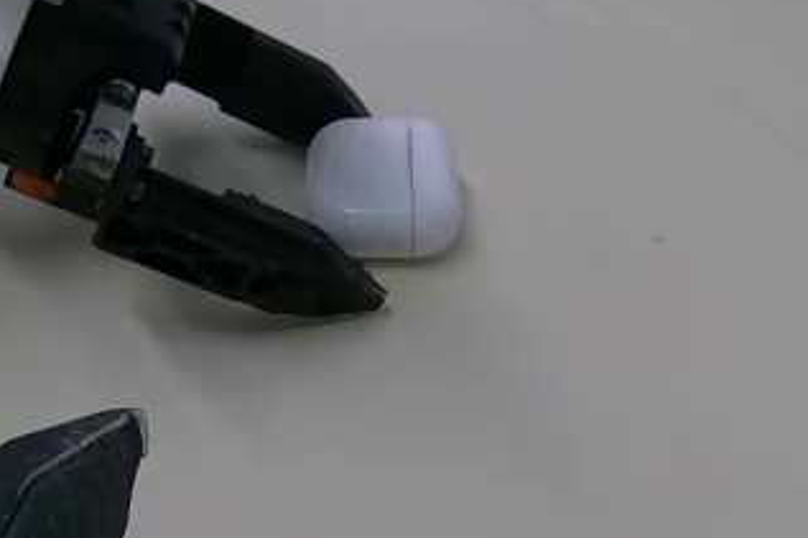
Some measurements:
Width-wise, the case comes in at 4cm.
